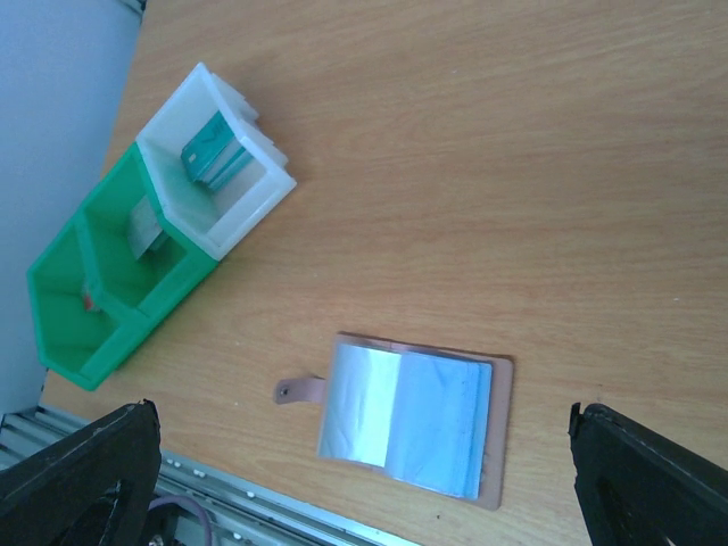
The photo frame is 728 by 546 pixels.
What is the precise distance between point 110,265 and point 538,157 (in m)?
0.46

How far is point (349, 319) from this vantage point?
403 millimetres

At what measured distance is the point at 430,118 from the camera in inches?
16.13

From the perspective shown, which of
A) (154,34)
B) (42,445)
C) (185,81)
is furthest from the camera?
(154,34)

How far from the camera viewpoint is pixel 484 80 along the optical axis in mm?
390

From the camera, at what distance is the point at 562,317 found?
31.4 centimetres

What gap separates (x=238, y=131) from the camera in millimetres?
421

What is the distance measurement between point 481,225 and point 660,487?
0.31 metres

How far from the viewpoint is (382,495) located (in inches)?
13.78

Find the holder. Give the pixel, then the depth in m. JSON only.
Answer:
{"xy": [358, 398], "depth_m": 0.369}

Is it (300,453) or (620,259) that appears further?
(300,453)

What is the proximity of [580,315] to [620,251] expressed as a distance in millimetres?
51

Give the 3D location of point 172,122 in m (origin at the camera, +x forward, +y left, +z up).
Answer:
(0.510, 0.216, 0.169)

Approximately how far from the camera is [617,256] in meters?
0.30

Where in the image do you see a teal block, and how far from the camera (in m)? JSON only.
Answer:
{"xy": [212, 155], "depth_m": 0.512}

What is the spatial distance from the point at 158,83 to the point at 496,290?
0.60 metres

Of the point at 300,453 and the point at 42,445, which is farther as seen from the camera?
the point at 42,445

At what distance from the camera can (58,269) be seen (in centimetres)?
57.7

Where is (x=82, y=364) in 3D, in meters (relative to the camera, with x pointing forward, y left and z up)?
(0.530, 0.333, -0.113)
